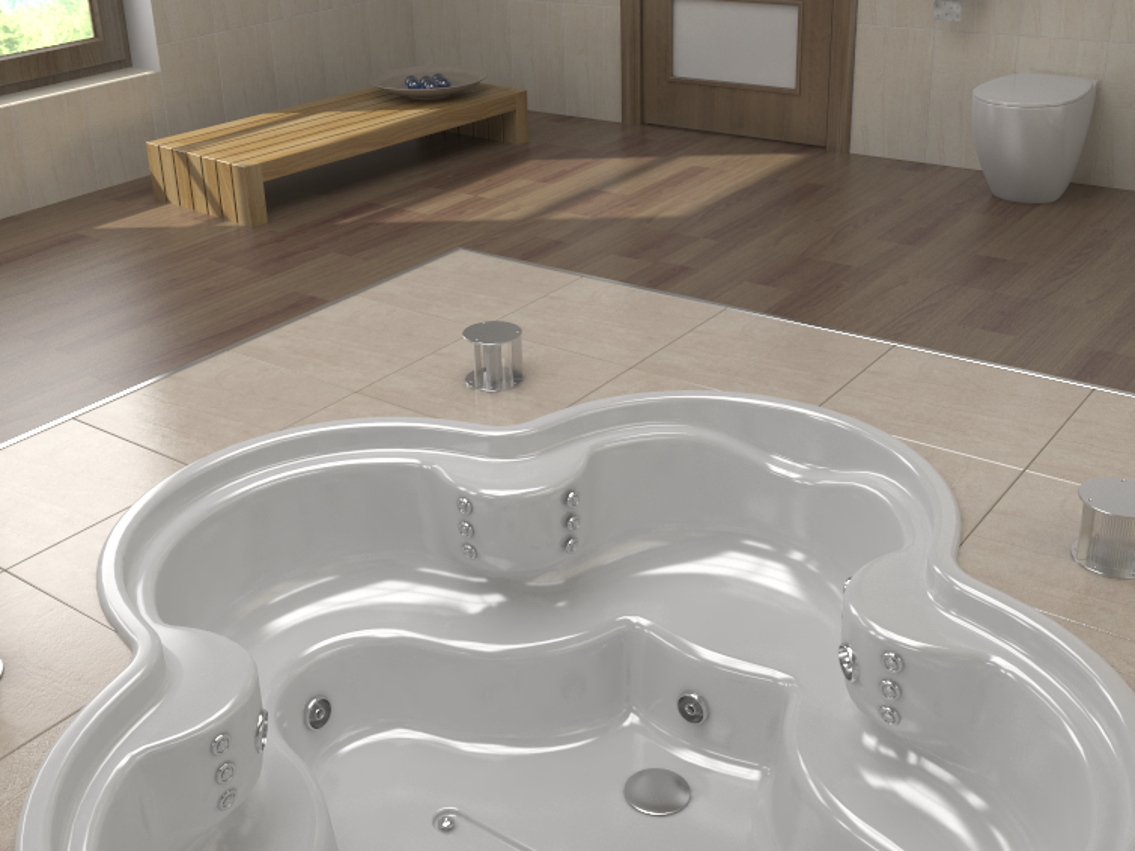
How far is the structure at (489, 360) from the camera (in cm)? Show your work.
Edge pixels: (493, 320), (493, 391)
Real span: about 17.9 cm
Span in pixels = 391 - 320 = 71 px
Focal length: about 1330 px
Depth = focal length * real span / span in pixels = 1330 * 17.9 / 71 = 335.3 cm
